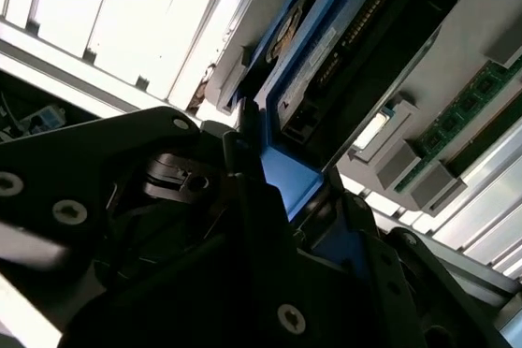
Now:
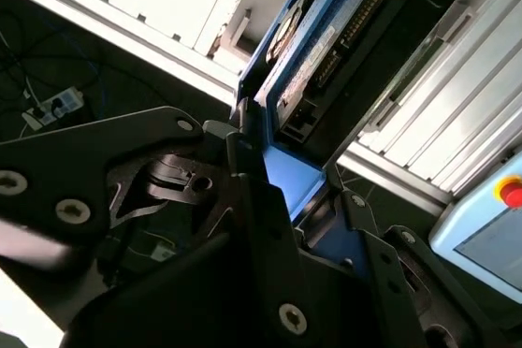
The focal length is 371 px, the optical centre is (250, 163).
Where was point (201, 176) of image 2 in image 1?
moved
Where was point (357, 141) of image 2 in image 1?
[397, 219]
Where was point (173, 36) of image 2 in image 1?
[136, 83]
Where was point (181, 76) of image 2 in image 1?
hidden
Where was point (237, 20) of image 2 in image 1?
[229, 61]
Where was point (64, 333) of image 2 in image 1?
on the gripper
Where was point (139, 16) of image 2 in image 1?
[86, 54]
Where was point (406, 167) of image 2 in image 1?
[460, 250]
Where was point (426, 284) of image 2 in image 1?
on the gripper
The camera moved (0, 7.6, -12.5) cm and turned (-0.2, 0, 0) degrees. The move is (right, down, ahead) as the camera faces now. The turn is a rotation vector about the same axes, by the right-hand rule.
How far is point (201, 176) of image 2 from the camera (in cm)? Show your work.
Match in image 1: it moved, so can't triangulate
Estimated depth ≈ 11.0 cm
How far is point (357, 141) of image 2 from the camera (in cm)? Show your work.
Match in image 1: (397, 219)
Lens distortion: small
Without the rotation = (397, 219) rotated by (0.2, 0, 0) degrees = (397, 218)
Disparity in y = 218 - 141 = 77 px
Pixels from centre = 218 - 163 = 55 px
Depth = (focal length · move down - pixels from centre · move ahead) / disparity = (371 · 7.6 - 55 · (-12.5)) / 77 = (2819.6 - (-687.5)) / 77 = 3507.1 / 77 = 45.5 cm
